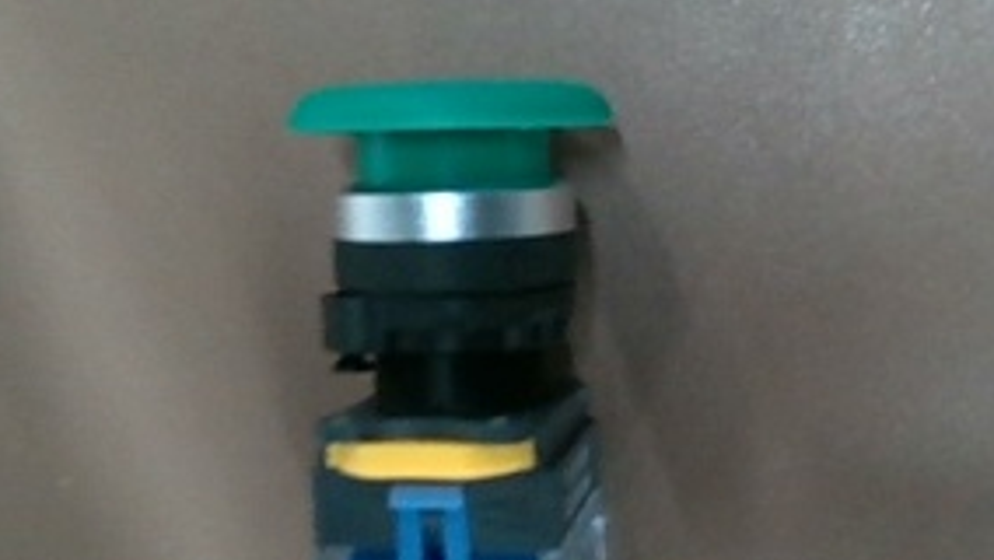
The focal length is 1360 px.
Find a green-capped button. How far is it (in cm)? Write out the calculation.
Location: (428, 138)
Endpoints: (451, 82), (451, 187)
Apparent size = 187 - 82 = 105 px
True size ≈ 1.2 cm
Distance from the camera = focal length * true size / apparent size = 1360 * 1.2 / 105 = 15.5 cm
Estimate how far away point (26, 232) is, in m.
0.19
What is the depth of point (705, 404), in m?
0.18
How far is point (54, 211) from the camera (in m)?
0.19
